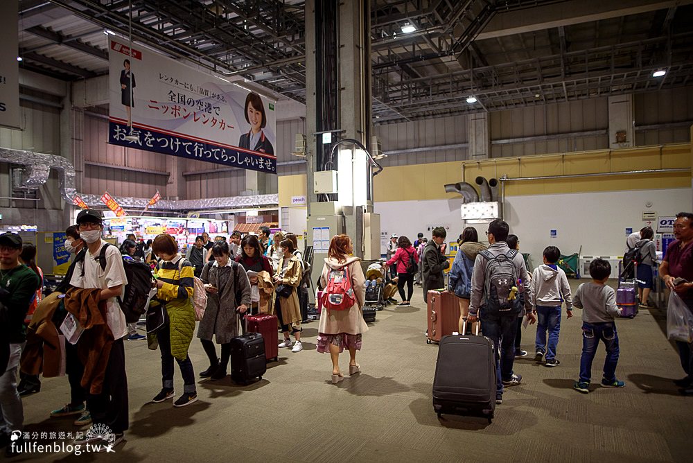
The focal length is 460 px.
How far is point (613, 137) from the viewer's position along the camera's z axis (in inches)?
693

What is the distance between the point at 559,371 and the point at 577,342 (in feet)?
5.08

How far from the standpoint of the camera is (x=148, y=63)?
7.16m

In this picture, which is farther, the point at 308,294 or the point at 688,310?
the point at 308,294

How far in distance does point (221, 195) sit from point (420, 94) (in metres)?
14.7

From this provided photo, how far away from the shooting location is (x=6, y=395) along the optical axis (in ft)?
10.5

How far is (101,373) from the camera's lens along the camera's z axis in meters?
3.16

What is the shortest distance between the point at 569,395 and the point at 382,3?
33.3 feet

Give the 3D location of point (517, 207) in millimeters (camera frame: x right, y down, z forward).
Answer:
(5691, -797, 15414)

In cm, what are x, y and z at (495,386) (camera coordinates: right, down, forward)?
(120, 124, 371)

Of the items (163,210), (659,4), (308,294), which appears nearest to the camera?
(308,294)

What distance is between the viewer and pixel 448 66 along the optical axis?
17000 millimetres

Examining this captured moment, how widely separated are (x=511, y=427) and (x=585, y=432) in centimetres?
52

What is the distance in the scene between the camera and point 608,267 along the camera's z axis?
437 cm

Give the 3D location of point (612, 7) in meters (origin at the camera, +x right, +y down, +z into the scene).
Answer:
(6.08, -5.13, 10.58)

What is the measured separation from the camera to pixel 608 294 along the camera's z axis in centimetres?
424

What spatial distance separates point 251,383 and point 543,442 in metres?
2.76

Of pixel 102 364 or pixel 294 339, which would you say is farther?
pixel 294 339

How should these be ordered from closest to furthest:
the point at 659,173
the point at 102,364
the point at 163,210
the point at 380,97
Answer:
1. the point at 102,364
2. the point at 659,173
3. the point at 380,97
4. the point at 163,210

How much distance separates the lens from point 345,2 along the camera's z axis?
8.61 metres

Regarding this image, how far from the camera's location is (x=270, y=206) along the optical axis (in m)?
24.2

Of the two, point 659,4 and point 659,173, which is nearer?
point 659,4

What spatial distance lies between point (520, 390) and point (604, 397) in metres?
0.71
